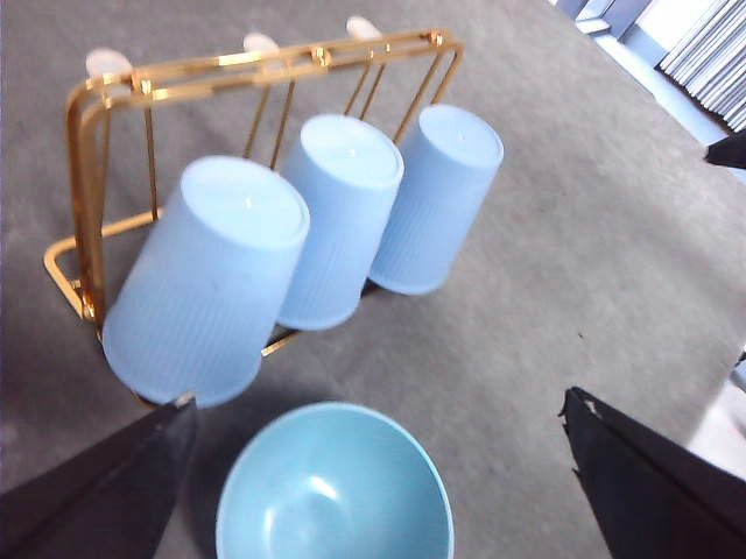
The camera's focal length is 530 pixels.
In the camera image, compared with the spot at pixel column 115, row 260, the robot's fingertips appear lower.
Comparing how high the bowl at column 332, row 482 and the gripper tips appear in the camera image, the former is lower.
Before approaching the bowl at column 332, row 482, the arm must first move 3.0 cm left and 15.1 cm down.
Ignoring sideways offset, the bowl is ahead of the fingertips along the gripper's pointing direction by 14.7 cm.
